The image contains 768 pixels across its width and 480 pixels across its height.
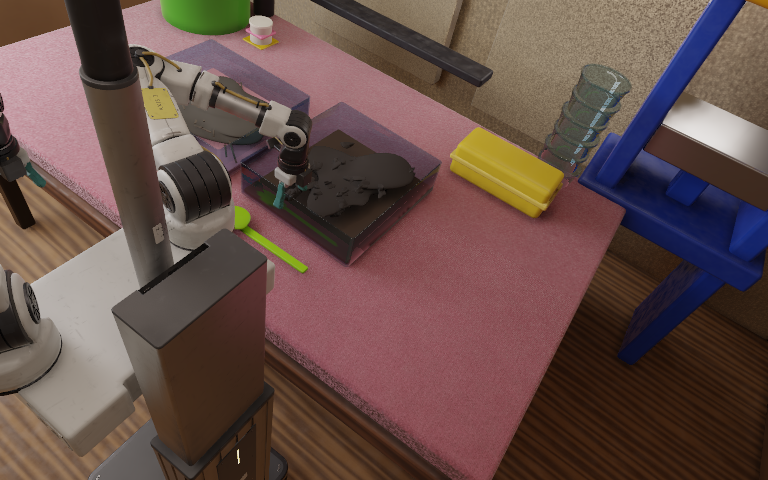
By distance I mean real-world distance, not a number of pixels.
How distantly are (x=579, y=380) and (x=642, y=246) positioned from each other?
2.965 ft

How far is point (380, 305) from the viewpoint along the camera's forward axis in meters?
1.42

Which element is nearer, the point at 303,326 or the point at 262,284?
the point at 262,284

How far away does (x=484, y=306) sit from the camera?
1.48 m

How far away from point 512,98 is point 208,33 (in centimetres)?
146.2

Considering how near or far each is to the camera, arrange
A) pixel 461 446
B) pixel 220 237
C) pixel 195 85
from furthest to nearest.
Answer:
pixel 461 446 → pixel 195 85 → pixel 220 237

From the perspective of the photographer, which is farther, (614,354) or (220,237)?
(614,354)

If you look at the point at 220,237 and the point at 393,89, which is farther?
the point at 393,89

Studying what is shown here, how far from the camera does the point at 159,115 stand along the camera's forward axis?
0.91 meters

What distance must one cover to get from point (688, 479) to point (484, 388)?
1363 millimetres

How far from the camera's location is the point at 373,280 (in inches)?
57.87

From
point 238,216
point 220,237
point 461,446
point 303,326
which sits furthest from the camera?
point 238,216

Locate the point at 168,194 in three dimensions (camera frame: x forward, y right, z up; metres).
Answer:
(0.854, -0.359, 0.076)

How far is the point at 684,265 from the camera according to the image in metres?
2.24

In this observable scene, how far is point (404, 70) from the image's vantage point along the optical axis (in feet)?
9.71

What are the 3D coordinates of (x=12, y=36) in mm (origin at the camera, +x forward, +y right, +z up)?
(2860, -2071, 1135)

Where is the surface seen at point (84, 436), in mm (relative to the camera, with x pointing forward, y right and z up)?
(730, -426, -280)

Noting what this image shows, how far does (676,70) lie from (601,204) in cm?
50.9

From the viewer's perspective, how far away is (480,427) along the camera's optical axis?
1.24m

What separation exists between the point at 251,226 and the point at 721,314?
2.52 metres

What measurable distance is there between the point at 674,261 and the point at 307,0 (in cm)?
253.9

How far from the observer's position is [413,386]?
1276 mm

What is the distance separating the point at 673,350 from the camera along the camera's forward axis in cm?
249.0
